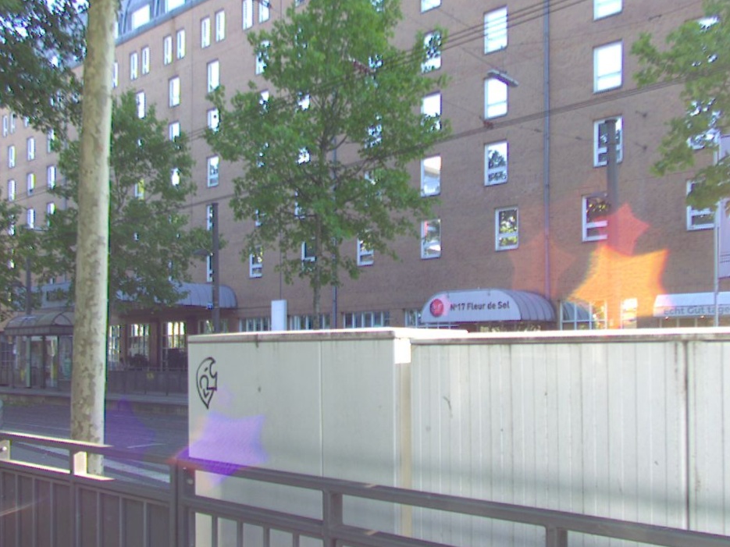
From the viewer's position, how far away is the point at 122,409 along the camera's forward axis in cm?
2285

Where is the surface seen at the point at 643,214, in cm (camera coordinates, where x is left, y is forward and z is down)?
(-1008, 2920, -203)

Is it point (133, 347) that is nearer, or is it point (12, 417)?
point (12, 417)

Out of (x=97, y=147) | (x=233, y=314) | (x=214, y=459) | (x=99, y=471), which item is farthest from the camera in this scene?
(x=233, y=314)

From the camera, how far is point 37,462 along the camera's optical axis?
397 inches

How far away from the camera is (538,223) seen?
3196cm

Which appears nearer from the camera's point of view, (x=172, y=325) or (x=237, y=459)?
(x=237, y=459)

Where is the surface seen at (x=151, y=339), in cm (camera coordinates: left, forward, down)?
(1360, 4874, 411)

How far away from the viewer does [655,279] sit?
28.7 metres

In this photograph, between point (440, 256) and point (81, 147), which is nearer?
point (81, 147)

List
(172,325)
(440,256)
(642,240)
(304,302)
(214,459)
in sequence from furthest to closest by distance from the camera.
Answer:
(172,325), (304,302), (440,256), (642,240), (214,459)

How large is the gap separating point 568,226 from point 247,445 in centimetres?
2033

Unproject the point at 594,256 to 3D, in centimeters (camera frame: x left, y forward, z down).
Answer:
(-868, 3025, -60)

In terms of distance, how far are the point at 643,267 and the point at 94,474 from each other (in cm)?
2404

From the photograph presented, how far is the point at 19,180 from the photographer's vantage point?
62654mm

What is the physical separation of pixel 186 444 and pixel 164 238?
16.2 m

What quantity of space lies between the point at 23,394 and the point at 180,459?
21068 mm

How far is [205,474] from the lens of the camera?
35.3ft

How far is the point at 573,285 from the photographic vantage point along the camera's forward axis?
3073cm

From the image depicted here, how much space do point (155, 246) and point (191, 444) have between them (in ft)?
55.2

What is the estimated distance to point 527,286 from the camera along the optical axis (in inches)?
1260

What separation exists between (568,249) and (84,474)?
24.7 m

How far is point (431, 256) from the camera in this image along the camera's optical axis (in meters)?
35.4
